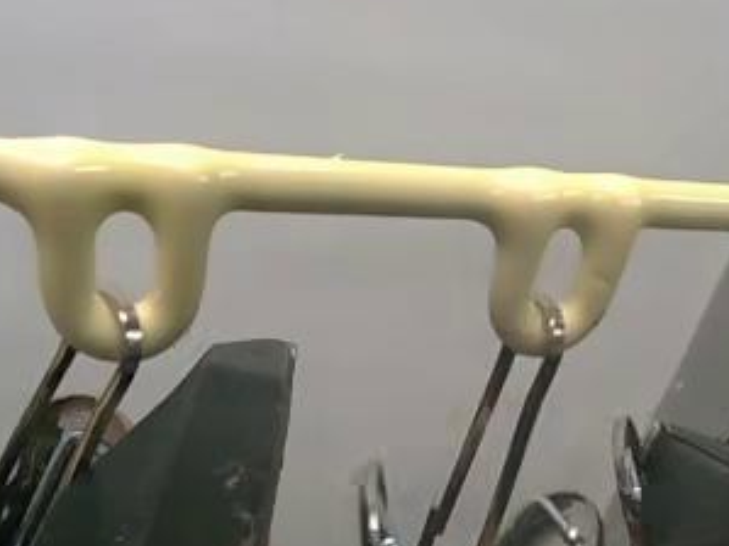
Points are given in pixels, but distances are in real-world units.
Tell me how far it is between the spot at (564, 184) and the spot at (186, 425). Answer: 2.2in.
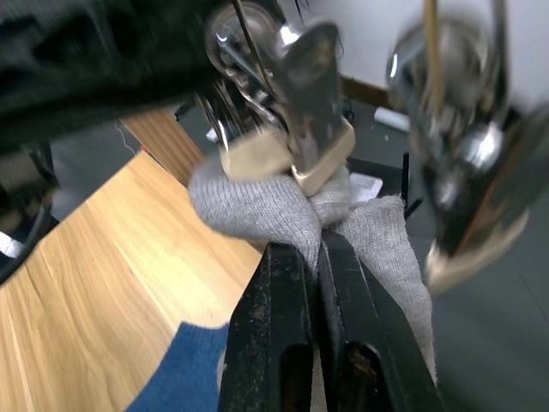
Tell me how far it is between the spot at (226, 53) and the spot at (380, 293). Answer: 2.3in.
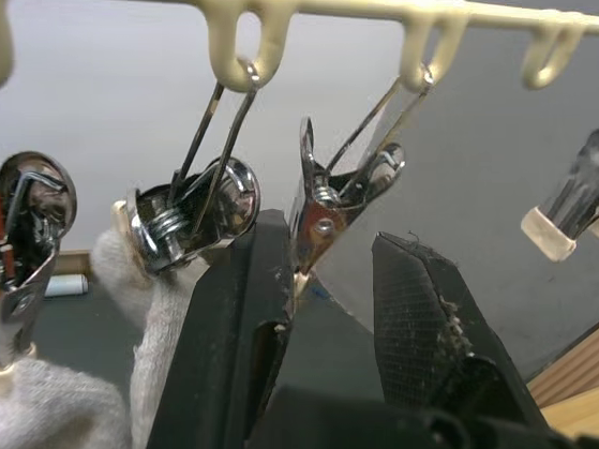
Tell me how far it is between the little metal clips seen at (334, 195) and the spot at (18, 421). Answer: 3.5in.
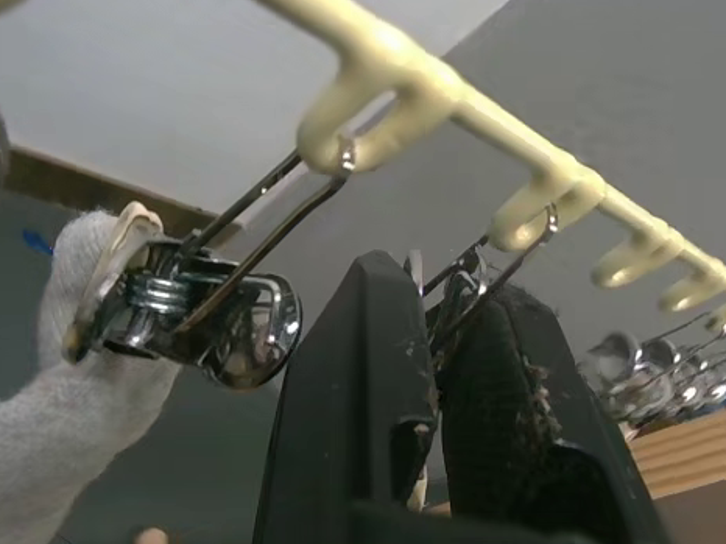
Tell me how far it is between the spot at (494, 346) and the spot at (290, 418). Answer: 1.1in.
